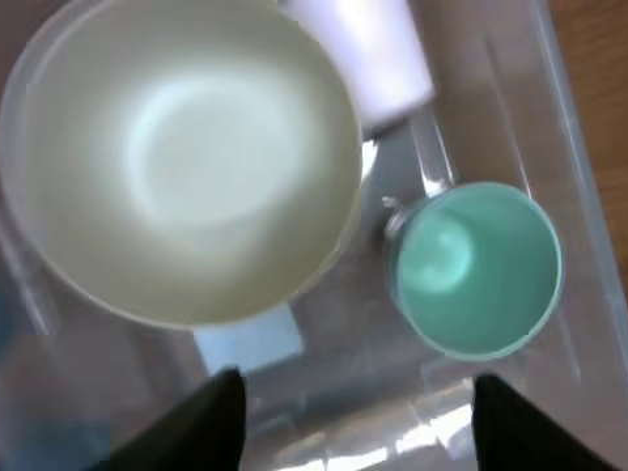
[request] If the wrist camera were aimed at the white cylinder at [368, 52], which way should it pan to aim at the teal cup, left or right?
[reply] Right
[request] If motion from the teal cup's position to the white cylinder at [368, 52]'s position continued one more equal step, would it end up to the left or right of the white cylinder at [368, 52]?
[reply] Left
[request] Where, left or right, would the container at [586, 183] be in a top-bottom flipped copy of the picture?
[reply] Right
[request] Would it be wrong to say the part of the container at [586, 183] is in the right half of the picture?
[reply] No
